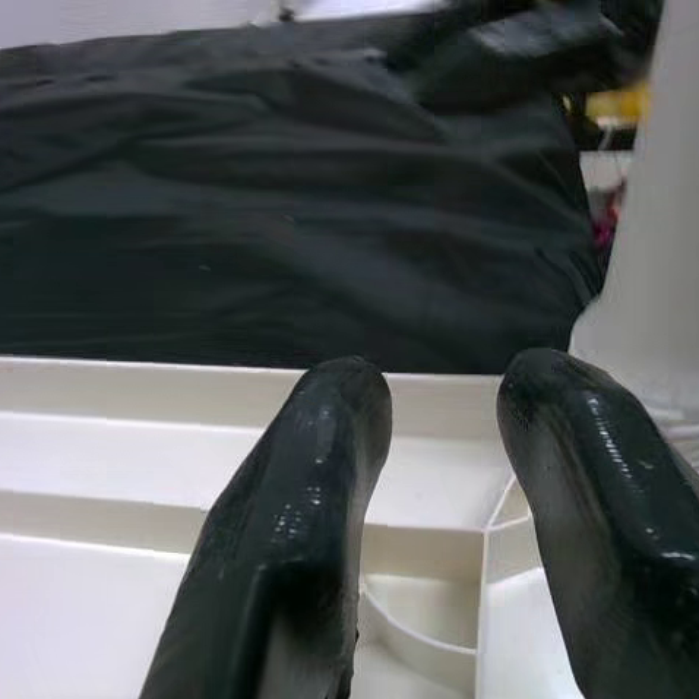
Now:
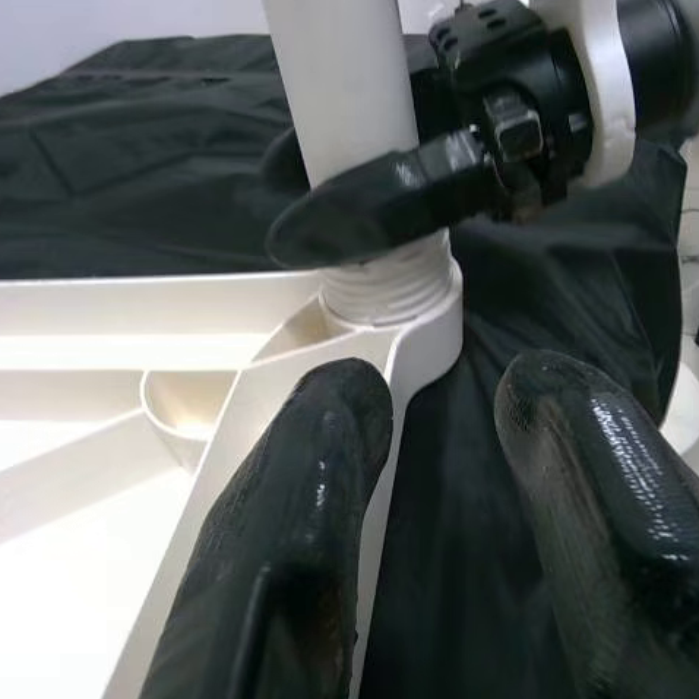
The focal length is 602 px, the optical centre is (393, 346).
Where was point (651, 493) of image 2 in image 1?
on the gripper
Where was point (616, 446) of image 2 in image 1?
on the gripper
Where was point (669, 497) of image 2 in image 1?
on the gripper
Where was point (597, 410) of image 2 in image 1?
on the gripper
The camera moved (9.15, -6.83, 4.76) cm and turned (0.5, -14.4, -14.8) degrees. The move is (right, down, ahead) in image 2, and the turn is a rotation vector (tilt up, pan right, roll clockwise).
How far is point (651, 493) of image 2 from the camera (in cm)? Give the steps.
Same point in image 1: it moves with the camera, so can't triangulate
Depth ≈ 6.1 cm
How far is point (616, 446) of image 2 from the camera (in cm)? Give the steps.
Same point in image 1: it moves with the camera, so can't triangulate
Depth ≈ 6.6 cm
